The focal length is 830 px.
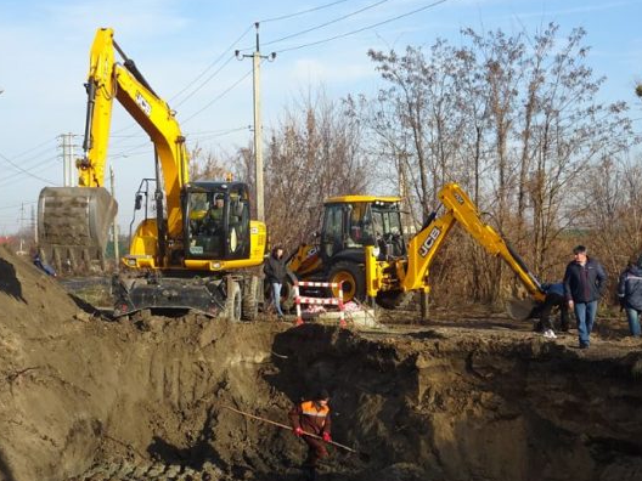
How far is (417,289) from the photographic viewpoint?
18945 mm

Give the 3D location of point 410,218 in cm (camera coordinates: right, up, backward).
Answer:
(281, 71, -2620)

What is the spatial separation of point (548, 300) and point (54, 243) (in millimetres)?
8827

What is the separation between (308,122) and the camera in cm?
3542

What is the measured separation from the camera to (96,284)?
30.2m

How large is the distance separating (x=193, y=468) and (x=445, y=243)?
43.2 feet

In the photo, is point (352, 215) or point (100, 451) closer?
point (100, 451)

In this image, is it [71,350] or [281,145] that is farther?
[281,145]

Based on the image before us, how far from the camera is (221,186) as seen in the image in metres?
15.2

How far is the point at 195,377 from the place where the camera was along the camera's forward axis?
12.7 meters

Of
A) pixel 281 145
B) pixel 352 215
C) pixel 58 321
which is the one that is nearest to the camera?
pixel 58 321

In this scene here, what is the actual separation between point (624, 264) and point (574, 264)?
844 centimetres

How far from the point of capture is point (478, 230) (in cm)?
1761

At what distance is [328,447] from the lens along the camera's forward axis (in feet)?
34.8

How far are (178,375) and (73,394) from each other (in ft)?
6.42

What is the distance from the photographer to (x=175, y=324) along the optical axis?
43.3ft

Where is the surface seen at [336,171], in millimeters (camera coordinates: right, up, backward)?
(641, 2900, -35135)

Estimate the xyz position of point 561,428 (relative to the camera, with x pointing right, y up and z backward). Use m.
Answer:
(2.84, -2.22, -9.84)

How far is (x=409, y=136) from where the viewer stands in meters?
24.8

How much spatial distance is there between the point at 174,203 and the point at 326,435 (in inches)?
285

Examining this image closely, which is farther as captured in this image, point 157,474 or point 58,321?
point 58,321

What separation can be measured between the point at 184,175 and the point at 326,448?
707 centimetres

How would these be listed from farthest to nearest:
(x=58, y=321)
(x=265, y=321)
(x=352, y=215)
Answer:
(x=352, y=215) > (x=265, y=321) > (x=58, y=321)
